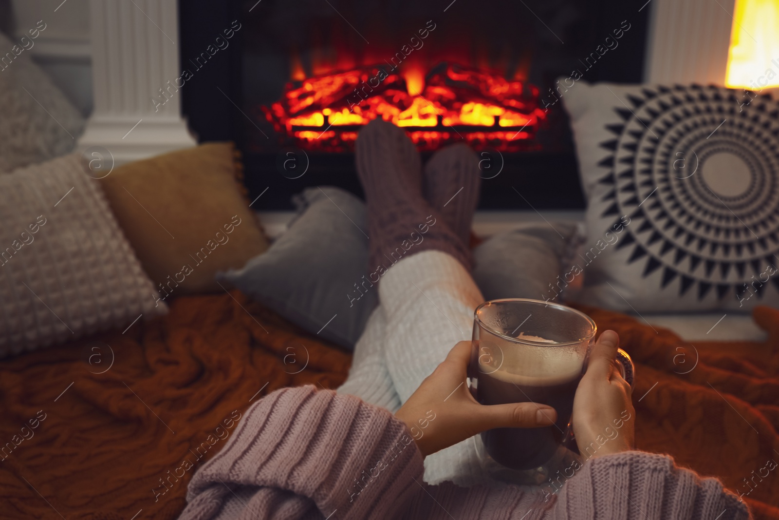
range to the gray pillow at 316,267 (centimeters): 130.5
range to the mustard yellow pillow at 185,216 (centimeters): 139.5
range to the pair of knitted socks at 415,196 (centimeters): 145.4
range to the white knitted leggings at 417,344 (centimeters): 101.6
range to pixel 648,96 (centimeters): 153.1
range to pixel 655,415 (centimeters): 107.5
